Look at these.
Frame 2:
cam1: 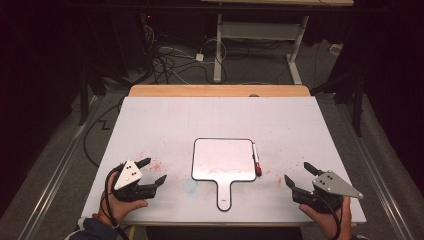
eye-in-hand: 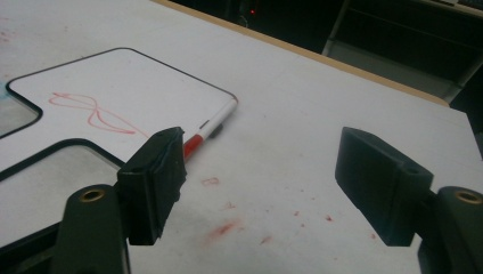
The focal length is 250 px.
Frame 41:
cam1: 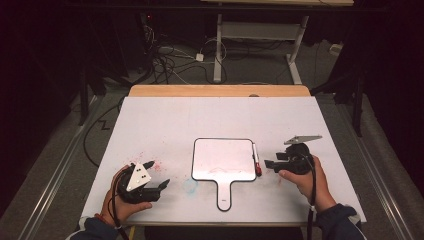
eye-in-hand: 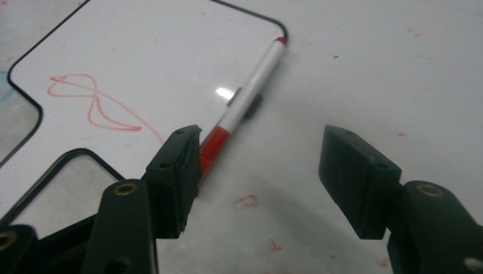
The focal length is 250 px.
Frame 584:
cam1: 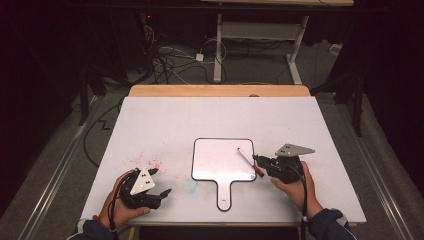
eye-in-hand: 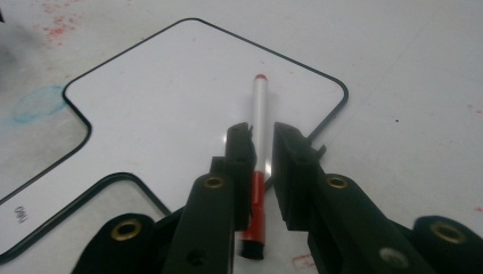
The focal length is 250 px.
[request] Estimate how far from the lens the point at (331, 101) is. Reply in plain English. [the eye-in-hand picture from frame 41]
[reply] That's 16.1 centimetres.
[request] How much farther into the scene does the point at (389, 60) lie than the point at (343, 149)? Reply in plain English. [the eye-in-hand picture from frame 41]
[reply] 8.0 centimetres behind.
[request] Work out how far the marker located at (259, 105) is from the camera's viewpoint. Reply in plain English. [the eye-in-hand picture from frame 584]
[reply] Close to 18.2 centimetres.
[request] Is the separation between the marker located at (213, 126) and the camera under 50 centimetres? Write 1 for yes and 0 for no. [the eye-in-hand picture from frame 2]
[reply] 1
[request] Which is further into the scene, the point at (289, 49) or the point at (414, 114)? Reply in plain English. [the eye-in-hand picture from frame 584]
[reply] The point at (289, 49) is more distant.
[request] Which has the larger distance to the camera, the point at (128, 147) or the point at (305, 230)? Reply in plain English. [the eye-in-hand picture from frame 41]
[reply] The point at (128, 147) is deeper.
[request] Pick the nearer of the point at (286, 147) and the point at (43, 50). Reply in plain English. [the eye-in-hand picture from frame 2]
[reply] The point at (286, 147), it seems.
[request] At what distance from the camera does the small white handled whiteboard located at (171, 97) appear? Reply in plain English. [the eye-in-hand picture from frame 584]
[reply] That's 20.4 centimetres.
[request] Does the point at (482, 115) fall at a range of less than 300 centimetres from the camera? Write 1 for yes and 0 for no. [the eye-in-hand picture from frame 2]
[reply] 1
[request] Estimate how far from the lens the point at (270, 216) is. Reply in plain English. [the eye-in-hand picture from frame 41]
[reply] 13.8 centimetres, roughly.
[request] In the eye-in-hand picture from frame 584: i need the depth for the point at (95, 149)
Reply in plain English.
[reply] Its depth is about 17.8 centimetres.
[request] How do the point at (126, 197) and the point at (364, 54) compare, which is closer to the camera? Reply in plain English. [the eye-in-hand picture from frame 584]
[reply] It's the point at (126, 197).
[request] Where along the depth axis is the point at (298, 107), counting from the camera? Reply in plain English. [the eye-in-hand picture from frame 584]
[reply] Roughly 18.7 centimetres.
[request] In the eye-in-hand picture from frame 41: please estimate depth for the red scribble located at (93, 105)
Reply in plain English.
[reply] I'd say 18.8 centimetres.
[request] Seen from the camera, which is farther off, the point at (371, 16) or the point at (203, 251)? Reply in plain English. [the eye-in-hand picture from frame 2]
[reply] The more distant is the point at (371, 16).
